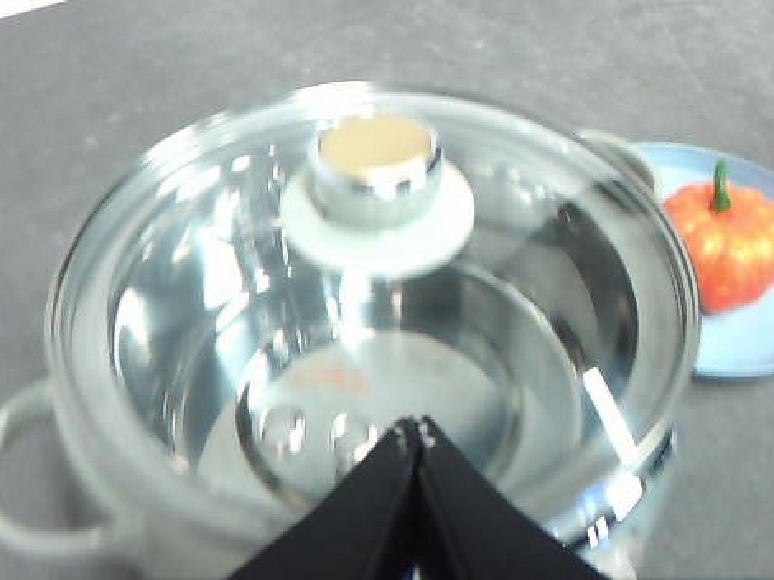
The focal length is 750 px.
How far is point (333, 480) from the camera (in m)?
0.296
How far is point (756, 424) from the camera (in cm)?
40.6
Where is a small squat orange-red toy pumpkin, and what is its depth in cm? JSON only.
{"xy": [736, 233], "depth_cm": 42.4}
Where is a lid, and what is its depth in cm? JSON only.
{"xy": [333, 261], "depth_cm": 25.4}
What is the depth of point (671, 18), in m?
0.706
